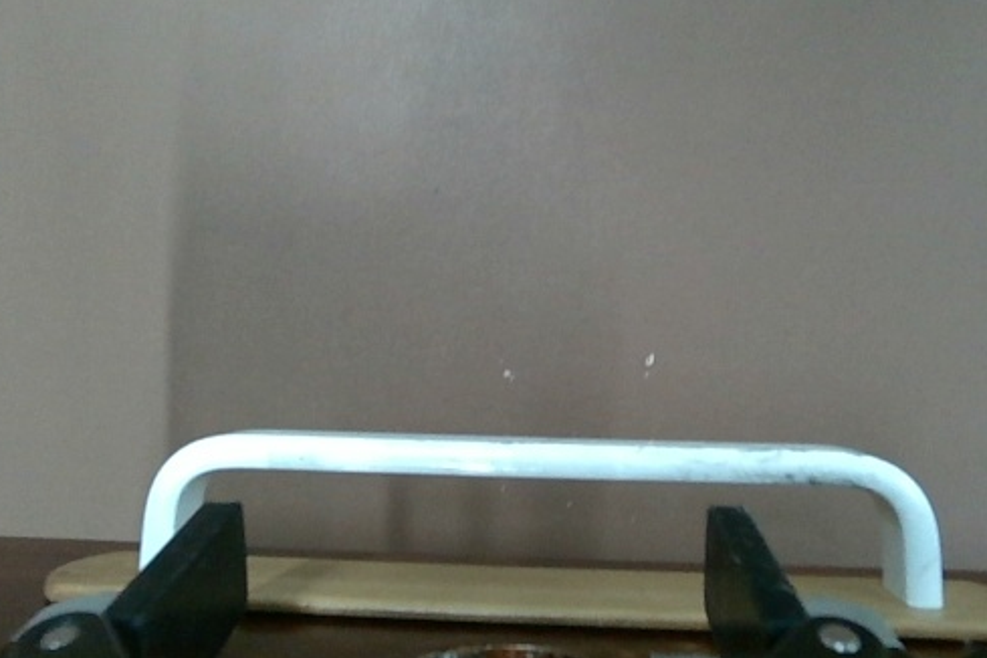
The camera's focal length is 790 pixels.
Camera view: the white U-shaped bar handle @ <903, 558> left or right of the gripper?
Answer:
Right.
